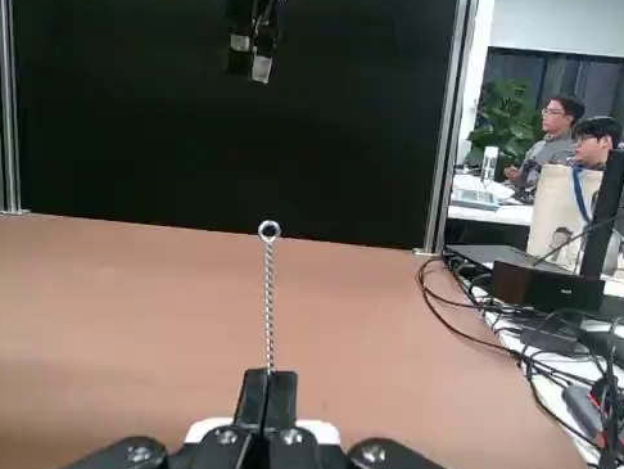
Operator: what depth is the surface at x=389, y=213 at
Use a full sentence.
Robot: The estimated depth of the surface at x=389, y=213 from the camera is 132.1 cm.
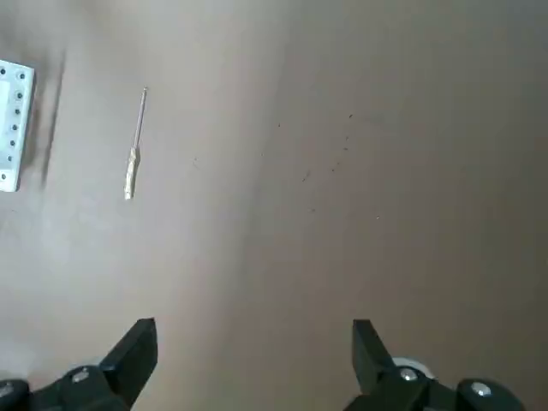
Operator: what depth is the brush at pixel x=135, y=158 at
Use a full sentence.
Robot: The estimated depth of the brush at pixel x=135, y=158 from the camera is 58.3 cm.
